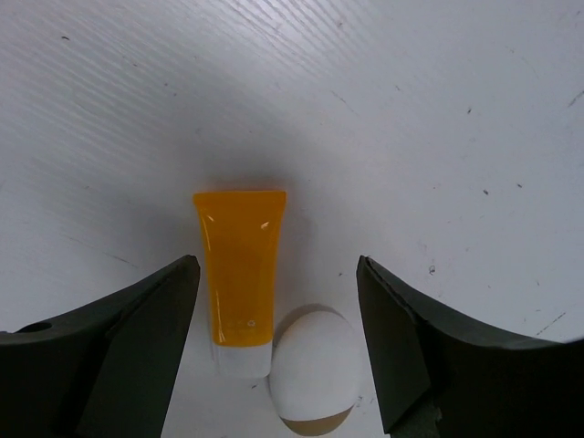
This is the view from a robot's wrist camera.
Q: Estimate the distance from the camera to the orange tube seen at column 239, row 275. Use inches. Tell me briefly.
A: Roughly 7.3 in.
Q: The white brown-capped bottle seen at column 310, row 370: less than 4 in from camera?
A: No
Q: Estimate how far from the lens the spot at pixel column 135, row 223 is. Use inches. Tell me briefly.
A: 7.1 in or so.
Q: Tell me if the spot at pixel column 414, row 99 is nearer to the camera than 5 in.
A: No
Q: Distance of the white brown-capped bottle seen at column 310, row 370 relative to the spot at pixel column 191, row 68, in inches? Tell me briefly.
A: Looks like 7.0 in.
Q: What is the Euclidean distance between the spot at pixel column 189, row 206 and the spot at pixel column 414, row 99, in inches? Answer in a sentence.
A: The distance is about 4.9 in.
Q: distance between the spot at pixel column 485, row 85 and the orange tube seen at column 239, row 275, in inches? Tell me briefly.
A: Around 6.3 in, point to point.
